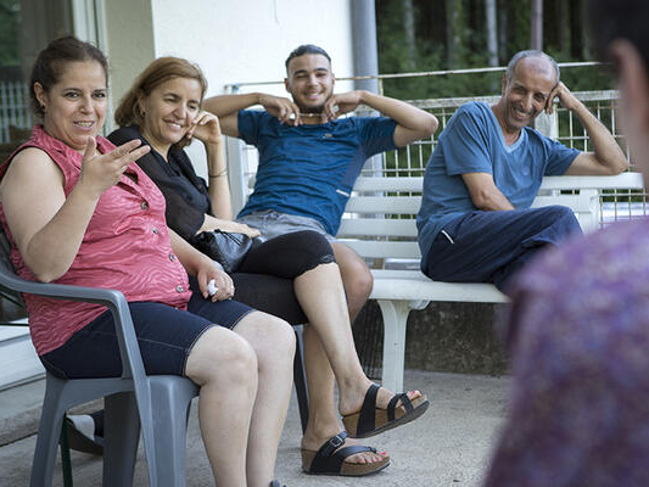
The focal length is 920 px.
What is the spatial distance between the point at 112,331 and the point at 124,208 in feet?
1.12

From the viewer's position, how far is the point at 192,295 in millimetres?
2585

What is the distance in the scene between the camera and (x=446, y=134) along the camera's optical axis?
3.36 metres

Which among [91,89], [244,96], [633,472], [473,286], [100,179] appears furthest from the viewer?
[244,96]

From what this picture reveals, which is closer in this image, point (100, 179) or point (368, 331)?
point (100, 179)

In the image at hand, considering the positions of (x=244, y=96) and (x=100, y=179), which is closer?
(x=100, y=179)

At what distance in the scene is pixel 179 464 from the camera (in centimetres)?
213

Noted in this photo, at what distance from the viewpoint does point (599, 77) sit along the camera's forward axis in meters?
15.7

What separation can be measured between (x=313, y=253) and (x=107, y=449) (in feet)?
2.68

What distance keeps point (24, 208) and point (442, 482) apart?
1454 millimetres

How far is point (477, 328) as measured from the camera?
3942mm

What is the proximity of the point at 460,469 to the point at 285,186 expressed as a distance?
135 centimetres

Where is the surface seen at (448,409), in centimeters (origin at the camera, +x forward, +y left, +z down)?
(347, -47, 63)

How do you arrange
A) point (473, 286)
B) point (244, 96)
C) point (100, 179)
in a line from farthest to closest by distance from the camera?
point (244, 96)
point (473, 286)
point (100, 179)

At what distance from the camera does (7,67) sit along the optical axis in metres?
5.47

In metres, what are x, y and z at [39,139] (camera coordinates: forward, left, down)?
(2.28, 0.71, -0.26)

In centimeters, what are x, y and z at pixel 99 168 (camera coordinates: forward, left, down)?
(201, 49, -16)

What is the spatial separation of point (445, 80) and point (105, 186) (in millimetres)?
15283

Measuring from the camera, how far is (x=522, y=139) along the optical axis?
11.3ft

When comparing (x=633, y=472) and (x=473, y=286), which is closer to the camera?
(x=633, y=472)

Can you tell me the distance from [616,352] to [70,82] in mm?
2007

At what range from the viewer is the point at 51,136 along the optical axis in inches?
92.1

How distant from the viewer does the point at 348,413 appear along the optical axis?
2.70m
